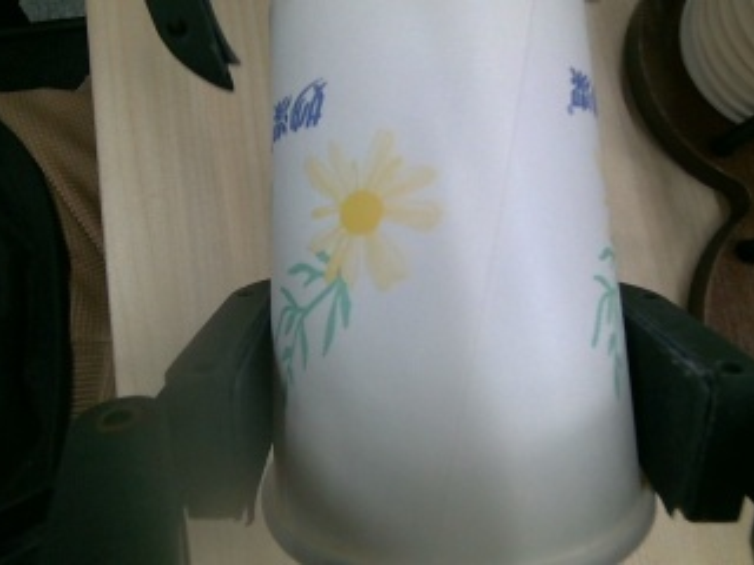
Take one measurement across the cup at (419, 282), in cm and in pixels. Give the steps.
True size ~ 4.4 cm
Endpoints: (272, 282), (616, 282)
Apparent size = 616 - 272 = 344 px
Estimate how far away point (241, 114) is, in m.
0.184
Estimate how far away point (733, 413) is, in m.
0.060
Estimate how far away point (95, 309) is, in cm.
24.5
